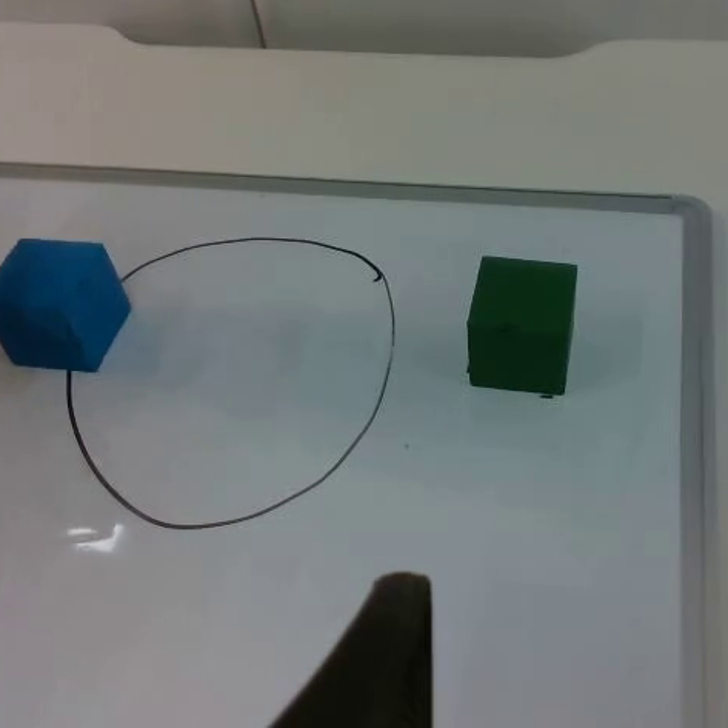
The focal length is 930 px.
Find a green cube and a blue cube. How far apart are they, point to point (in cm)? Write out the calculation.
Green cube: at (522, 313), depth ≈ 44.9 cm
Blue cube: at (57, 305), depth ≈ 47.0 cm
Difference in the image plane ≈ 23.0 cm
Depth difference = 47.0 - 44.9 = 2.1 cm
Total distance = √(difference in the image plane² + depth difference²) = √(23.0² + 2.1²) = 23.1 cm
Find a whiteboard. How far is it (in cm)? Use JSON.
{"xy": [550, 513], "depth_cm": 43.4}
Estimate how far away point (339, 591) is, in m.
0.413
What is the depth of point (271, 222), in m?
0.585
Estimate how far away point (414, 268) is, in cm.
54.9
